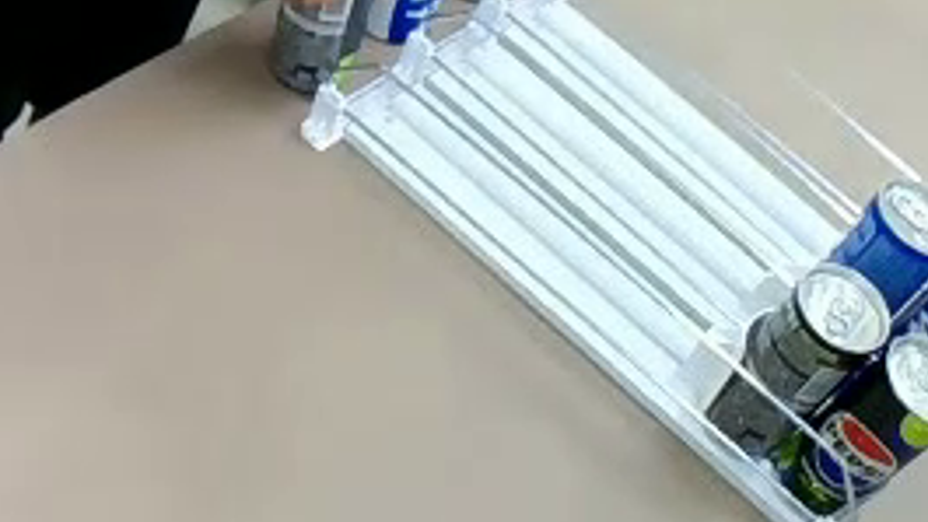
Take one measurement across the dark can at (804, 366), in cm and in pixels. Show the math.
True span: about 5.3 cm
Edge pixels: (758, 320), (832, 394)
Span in pixels = sqrt((832 - 758)^2 + (394 - 320)^2) = 105 px
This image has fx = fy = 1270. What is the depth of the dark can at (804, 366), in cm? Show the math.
Depth = focal length * true span / span in pixels = 1270 * 5.3 / 105 = 64.1 cm
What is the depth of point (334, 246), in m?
0.680
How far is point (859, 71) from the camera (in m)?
0.937
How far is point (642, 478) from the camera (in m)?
0.673
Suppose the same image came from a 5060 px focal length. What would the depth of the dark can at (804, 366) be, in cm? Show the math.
Depth = focal length * true span / span in pixels = 5060 * 5.3 / 105 = 255.4 cm
